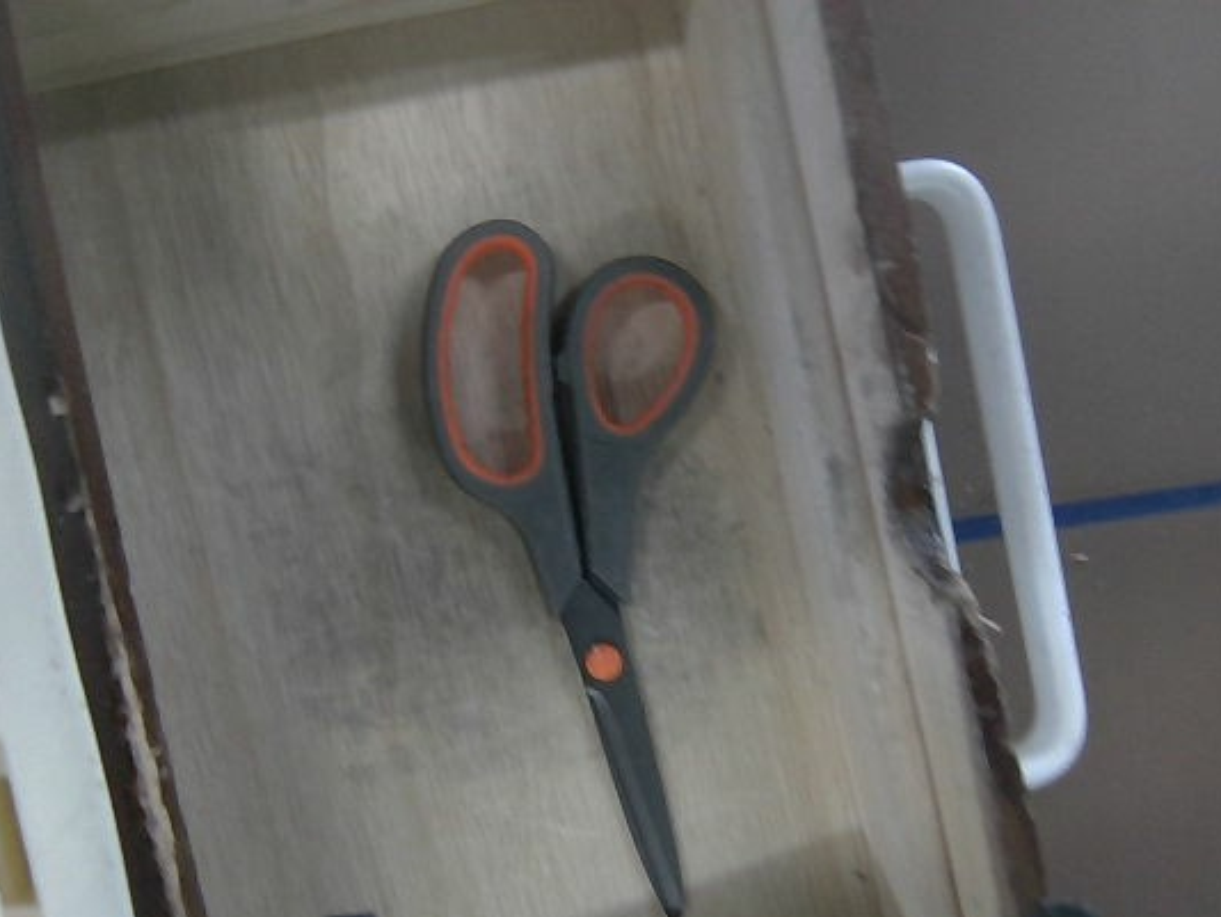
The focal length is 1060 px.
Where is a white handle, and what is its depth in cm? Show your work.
Pixel: (940, 184)
Edge pixels: (942, 161), (1064, 771)
Span in the image = √((1064 - 942)² + (771 - 161)²) = 622 px
Actual span ≈ 15.9 cm
Distance = focal length · actual span / span in the image = 1060 · 15.9 / 622 = 27.1 cm
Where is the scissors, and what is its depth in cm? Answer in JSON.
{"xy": [584, 399], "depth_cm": 28.0}
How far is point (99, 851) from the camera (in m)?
0.19
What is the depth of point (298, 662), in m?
0.28
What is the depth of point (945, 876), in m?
0.28
